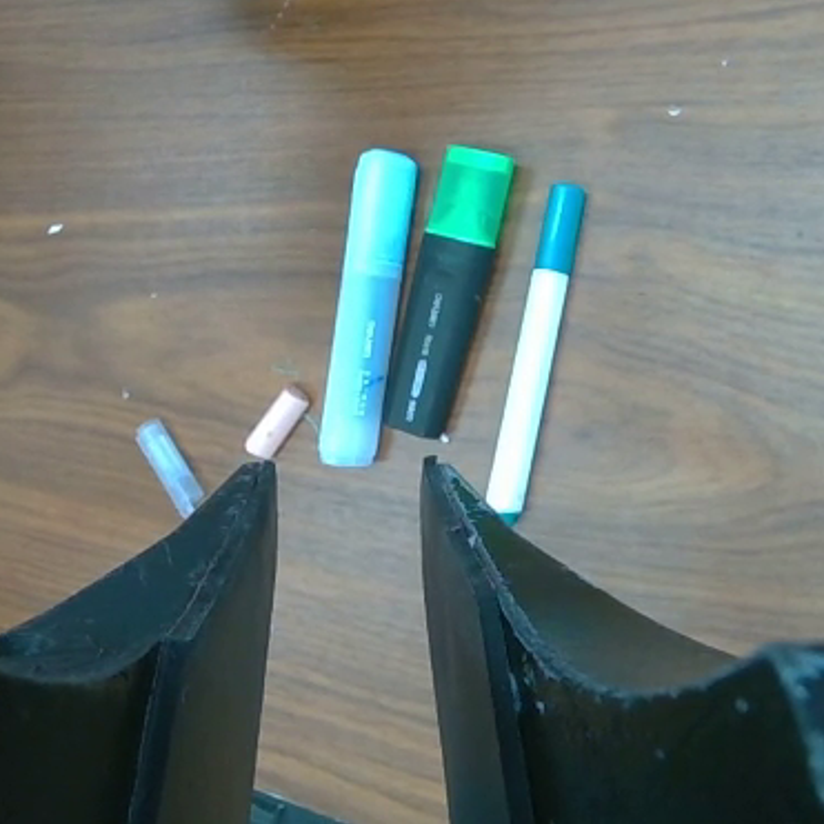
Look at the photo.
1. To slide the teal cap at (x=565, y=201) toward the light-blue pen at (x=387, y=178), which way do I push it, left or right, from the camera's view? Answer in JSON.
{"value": "left"}
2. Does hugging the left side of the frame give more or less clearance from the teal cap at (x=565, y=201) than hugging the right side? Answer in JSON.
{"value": "more"}
